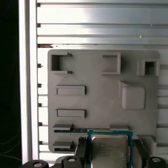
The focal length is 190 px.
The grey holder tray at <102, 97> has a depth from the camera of 37.4 centimetres.
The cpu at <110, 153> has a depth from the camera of 15.3 centimetres.
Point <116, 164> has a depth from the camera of 15.2 centimetres.
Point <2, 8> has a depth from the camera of 122.8 centimetres.
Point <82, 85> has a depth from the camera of 37.7 centimetres.
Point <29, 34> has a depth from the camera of 39.3 centimetres.
